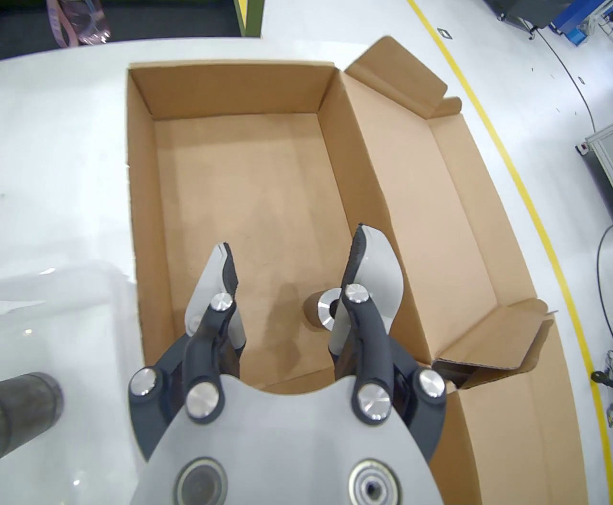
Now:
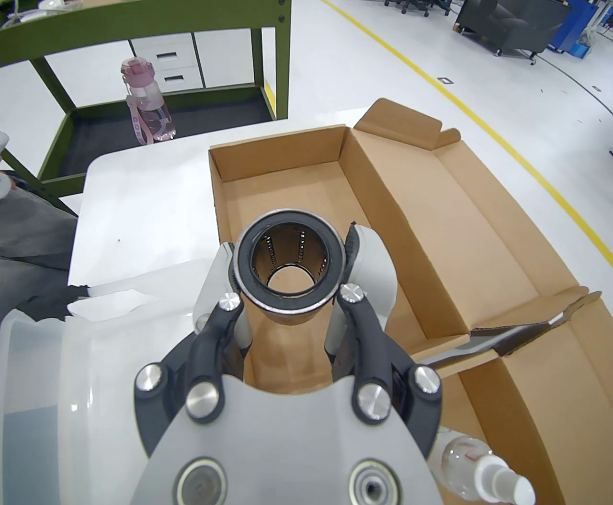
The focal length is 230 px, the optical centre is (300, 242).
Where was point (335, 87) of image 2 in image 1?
[325, 10]
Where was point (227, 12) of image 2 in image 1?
out of view
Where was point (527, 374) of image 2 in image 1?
[479, 401]
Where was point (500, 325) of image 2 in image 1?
[463, 359]
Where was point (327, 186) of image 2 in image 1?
[299, 147]
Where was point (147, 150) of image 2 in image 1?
[50, 59]
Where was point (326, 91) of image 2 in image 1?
[313, 13]
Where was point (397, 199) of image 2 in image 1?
[384, 186]
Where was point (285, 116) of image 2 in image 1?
[257, 34]
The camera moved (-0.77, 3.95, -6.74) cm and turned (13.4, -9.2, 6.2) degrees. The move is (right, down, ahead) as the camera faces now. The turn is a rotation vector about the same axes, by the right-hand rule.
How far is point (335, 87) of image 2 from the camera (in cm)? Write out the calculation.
Match in image 1: (325, 10)
Lens distortion: too large to triangulate
Depth ≈ 168.0 cm
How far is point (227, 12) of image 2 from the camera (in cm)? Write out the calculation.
Match in image 1: out of view, so can't triangulate
Depth ≈ 36.9 cm
